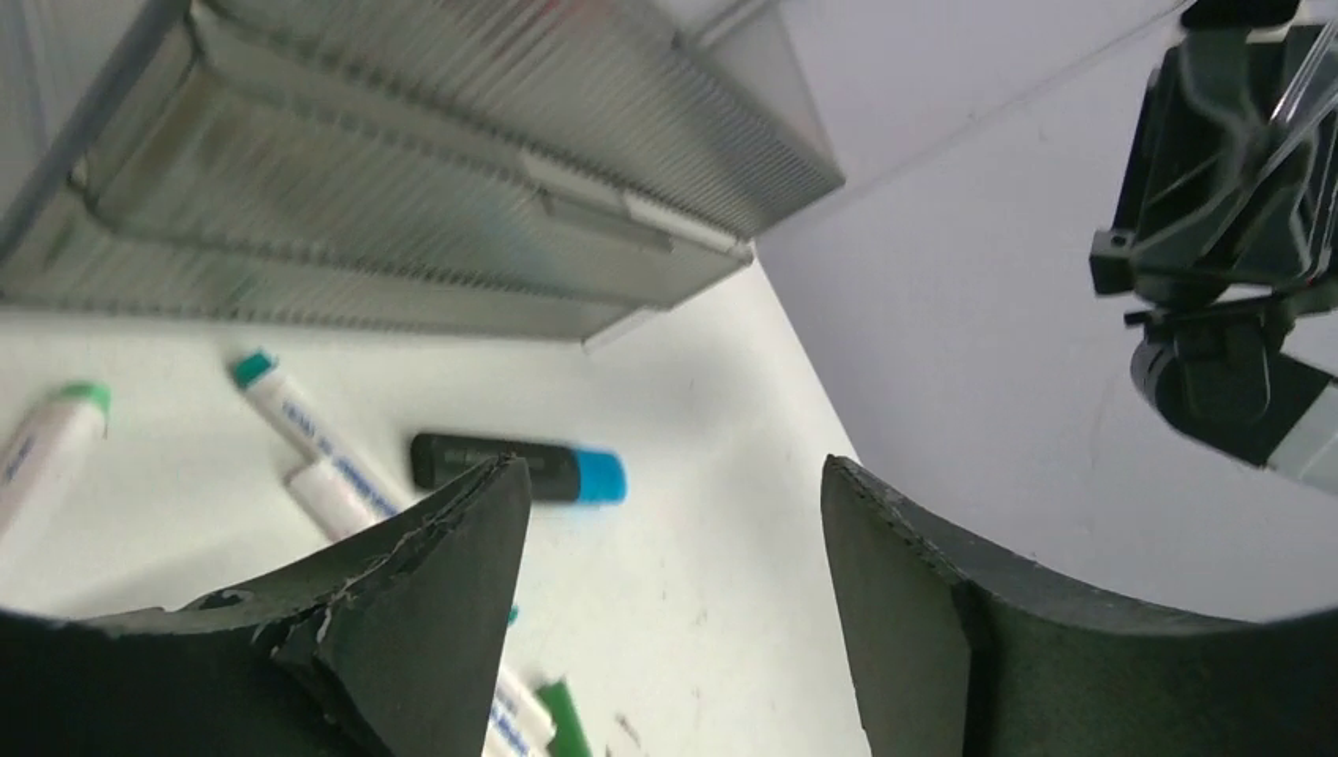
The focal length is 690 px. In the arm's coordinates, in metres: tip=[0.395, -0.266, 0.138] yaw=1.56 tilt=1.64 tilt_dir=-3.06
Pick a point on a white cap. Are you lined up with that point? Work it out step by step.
White cap: at (327, 497)
Where the gripper would land, going straight down: (337, 617)
Offset right in the image ≈ -0.019 m
Offset up in the image ≈ 0.028 m
Image right, in the arm's axes = (cos(yaw), sin(yaw)) = (cos(1.56), sin(1.56)) = (0.011, 1.000)
Image up, in the arm's axes = (-sin(yaw), cos(yaw)) = (-1.000, 0.011)
Move = offset right * image right + offset up * image up = -0.019 * (0.011, 1.000) + 0.028 * (-1.000, 0.011) = (-0.028, -0.019) m
Goal = tip + move = (0.395, -0.266) + (-0.028, -0.019) = (0.367, -0.285) m
Distance to move = sqrt((-0.028)^2 + (-0.019)^2) = 0.034 m
Lined up (within 0.02 m)? 0.034 >= 0.02, so no
